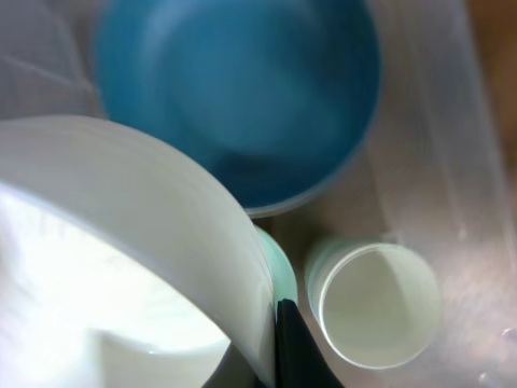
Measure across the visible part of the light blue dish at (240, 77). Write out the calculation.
Real span ≈ 19.9 cm
Edges: (105, 106), (374, 106)
Span in pixels = 374 - 105 = 269 px
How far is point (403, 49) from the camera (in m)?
0.34
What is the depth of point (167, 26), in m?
0.28
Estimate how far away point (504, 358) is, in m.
0.36
